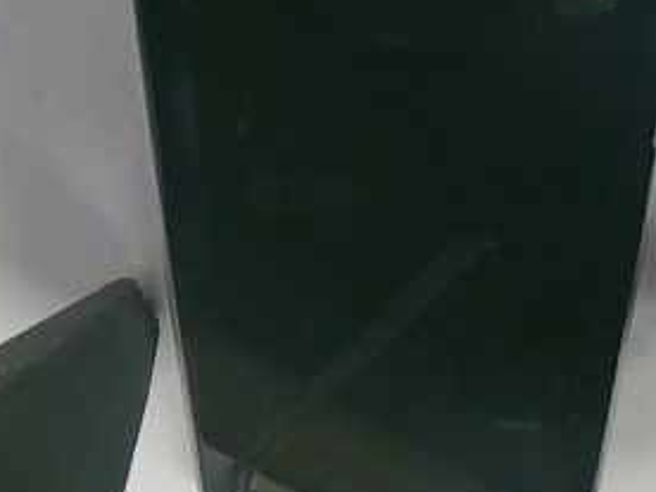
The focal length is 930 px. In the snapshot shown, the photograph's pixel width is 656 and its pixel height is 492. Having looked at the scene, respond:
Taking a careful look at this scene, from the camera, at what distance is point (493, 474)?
167 millimetres

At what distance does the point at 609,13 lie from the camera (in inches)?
4.50

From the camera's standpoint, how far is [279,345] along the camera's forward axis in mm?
151

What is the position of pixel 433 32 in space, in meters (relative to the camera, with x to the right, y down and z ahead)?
(0.014, -0.028, 0.118)

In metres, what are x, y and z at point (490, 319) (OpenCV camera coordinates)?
(0.026, 0.011, 0.145)

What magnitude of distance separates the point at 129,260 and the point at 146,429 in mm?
39

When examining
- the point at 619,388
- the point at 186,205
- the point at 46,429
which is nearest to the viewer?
the point at 46,429

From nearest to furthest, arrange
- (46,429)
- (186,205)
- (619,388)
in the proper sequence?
(46,429)
(186,205)
(619,388)

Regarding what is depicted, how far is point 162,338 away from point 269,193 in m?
0.040

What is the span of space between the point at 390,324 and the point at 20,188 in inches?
2.36

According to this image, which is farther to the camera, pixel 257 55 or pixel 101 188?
pixel 101 188

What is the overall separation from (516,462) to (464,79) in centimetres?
7.6

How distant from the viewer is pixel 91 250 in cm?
15.1

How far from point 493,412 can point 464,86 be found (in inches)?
2.43

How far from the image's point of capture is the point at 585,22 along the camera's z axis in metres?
0.115

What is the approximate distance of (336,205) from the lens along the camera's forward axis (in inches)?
5.30

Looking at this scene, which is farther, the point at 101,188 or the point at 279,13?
the point at 101,188

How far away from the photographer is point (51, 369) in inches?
4.51

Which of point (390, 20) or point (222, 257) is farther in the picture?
point (222, 257)

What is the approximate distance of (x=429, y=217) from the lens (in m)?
0.135

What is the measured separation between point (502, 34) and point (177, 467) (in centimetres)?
10.6

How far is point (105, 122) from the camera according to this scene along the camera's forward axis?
0.136 meters

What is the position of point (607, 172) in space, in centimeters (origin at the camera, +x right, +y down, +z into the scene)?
(4.0, -1.0, 12.9)
